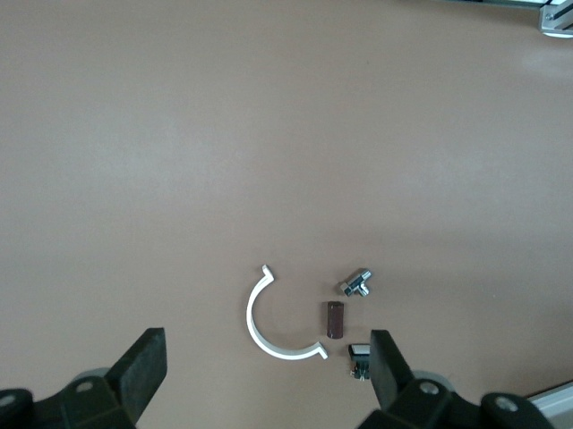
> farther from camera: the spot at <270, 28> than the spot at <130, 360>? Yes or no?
yes
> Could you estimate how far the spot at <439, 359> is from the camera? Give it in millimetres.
Around 651 mm.
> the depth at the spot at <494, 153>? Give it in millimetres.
About 625 mm from the camera.
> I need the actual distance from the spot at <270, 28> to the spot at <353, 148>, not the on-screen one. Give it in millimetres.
My estimate is 252 mm.
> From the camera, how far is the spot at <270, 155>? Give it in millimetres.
612 mm from the camera.
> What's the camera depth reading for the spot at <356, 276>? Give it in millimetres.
Maybe 618 mm.
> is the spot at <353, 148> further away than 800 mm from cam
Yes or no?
no
